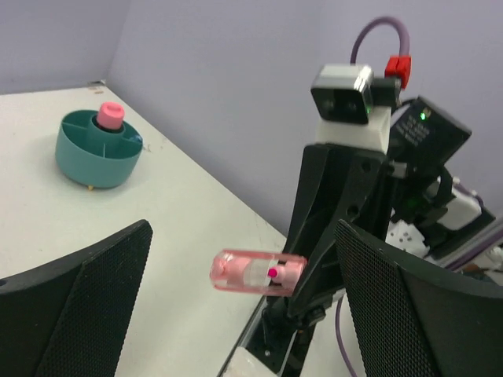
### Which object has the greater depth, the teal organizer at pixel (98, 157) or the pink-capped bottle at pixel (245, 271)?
The teal organizer.

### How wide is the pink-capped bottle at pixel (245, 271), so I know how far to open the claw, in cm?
2.7 cm.

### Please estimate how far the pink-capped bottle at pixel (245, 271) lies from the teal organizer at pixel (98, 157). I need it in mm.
445 mm.

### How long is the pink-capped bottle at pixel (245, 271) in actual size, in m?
0.057 m.

